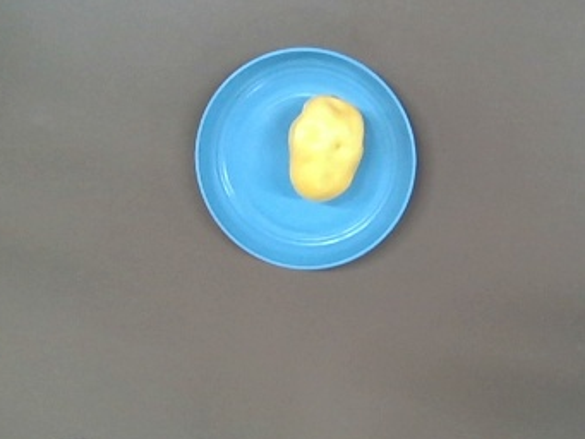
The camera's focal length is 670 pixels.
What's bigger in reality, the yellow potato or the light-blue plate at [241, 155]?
the light-blue plate
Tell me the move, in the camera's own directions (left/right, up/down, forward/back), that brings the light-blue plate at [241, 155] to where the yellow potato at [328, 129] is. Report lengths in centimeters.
right 8.2 cm, then up 1.6 cm, then back 6.1 cm
